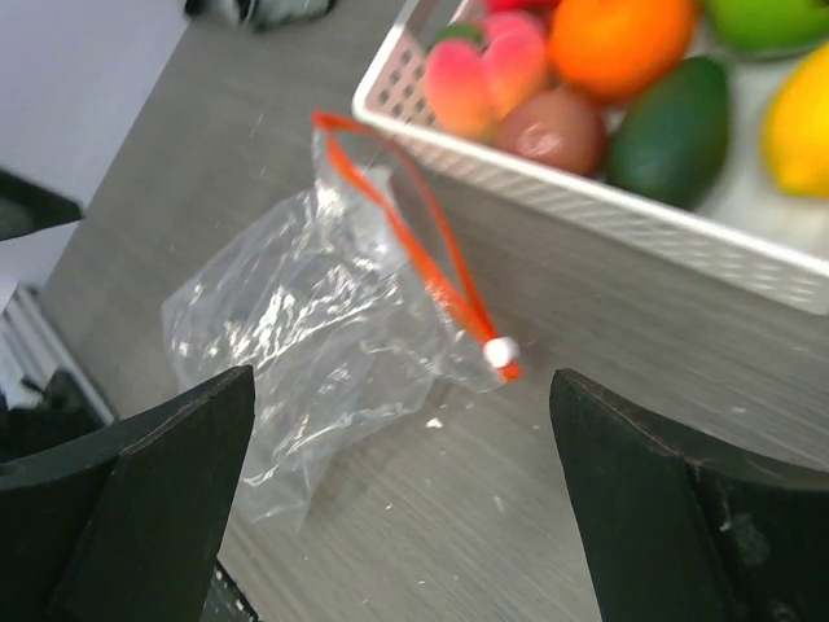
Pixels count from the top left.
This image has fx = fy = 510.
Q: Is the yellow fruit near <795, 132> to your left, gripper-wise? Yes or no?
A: No.
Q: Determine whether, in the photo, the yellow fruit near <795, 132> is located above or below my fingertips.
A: Above.
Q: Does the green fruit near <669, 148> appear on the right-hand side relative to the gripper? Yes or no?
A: Yes.
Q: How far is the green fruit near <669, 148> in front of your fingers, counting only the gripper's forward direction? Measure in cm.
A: 13.8 centimeters.
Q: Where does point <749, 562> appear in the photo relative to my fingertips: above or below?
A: Below.
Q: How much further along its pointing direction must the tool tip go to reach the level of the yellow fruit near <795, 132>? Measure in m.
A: 0.124 meters.
